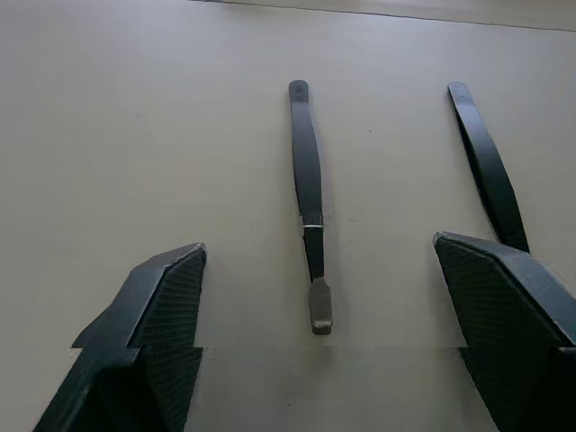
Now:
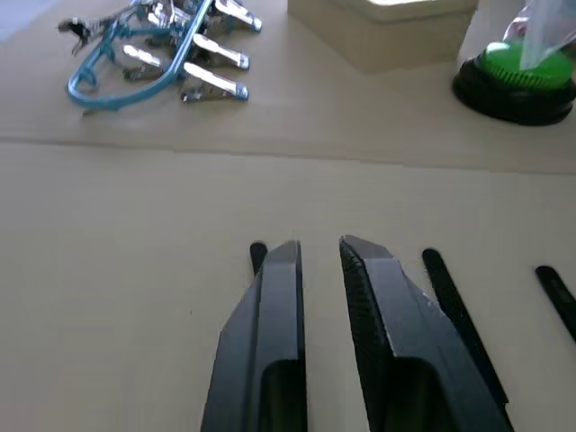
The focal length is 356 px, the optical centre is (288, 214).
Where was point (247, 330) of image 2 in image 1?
on the gripper
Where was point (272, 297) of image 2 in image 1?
on the gripper
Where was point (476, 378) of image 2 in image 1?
on the gripper
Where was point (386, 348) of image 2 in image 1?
on the gripper
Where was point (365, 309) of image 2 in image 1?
on the gripper
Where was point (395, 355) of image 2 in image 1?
on the gripper
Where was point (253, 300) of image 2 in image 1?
on the gripper
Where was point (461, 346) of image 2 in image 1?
on the gripper
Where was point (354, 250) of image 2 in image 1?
on the gripper
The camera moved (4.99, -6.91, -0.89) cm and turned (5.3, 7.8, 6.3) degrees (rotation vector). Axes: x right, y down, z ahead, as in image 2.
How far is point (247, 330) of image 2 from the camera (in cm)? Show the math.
In image 1: it moves with the camera, so can't triangulate
Estimated depth ≈ 6.5 cm
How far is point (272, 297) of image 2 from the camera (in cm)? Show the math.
In image 1: it moves with the camera, so can't triangulate
Estimated depth ≈ 7.0 cm
